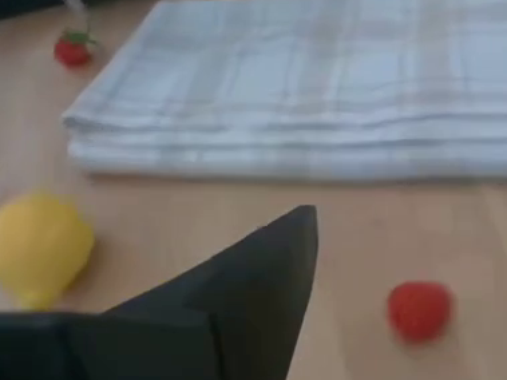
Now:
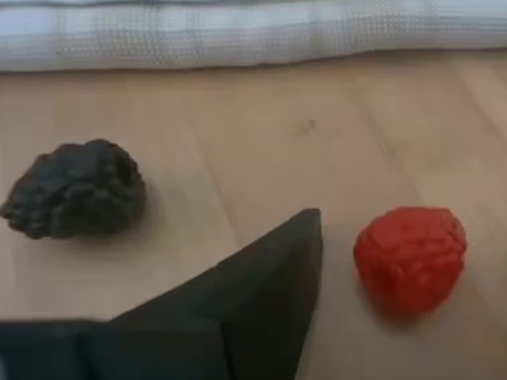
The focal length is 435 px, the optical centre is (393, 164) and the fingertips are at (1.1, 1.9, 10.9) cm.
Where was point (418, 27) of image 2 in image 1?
[453, 165]
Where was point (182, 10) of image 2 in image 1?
[320, 150]
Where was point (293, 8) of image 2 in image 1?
[379, 151]
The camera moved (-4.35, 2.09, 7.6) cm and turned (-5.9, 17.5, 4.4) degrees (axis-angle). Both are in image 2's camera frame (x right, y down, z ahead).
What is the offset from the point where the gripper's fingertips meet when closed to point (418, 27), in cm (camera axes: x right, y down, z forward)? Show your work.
Same point in image 1: (453, 165)
Lens distortion: small
Without the rotation = (453, 165) rotated by (5.9, -17.5, -4.4) degrees = (317, 120)
Shift in x = 317 − 418 = -101 px
Pixels from centre = 317 − 393 = -76 px
Depth = (focal length × move right − pixels from centre × move ahead) / shift = (435 × (-4.35) − (-76) × 7.6) / (-101) = (-1892.25 − (-577.6)) / (-101) = -1314.65 / (-101) = 13.0 cm
Right of the camera = (x − centre x) × depth / focal length = (418 − 393) × 13.0 / 435 = 0.7 cm
Down from the camera = (y − centre y) × depth / focal length = (27 − 164) × 13.0 / 435 = -4.1 cm
Offset = (right, down, depth) − fingertips = (0.7, -4.1, 13.0) − (1.1, 1.9, 10.9) = (-0.4, -6.0, 2.1) cm
Between the fingers? no
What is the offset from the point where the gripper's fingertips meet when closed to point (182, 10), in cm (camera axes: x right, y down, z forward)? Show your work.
Same point in image 1: (320, 150)
Lens distortion: small
Without the rotation = (320, 150) rotated by (5.9, -17.5, -4.4) degrees = (167, 112)
Shift in y = 112 − 10 = 102 px
Pixels from centre = 112 − 164 = -52 px
Depth = (focal length × move down − pixels from centre × move ahead) / shift = (435 × 2.09 − (-52) × 7.6) / 102 = (909.15 − (-395.2)) / 102 = 1304.35 / 102 = 12.8 cm
Right of the camera = (x − centre x) × depth / focal length = (182 − 393) × 12.8 / 435 = -6.2 cm
Down from the camera = (y − centre y) × depth / focal length = (10 − 164) × 12.8 / 435 = -4.5 cm
Offset = (right, down, depth) − fingertips = (-6.2, -4.5, 12.8) − (1.1, 1.9, 10.9) = (-7.3, -6.4, 1.9) cm
Between the fingers? no
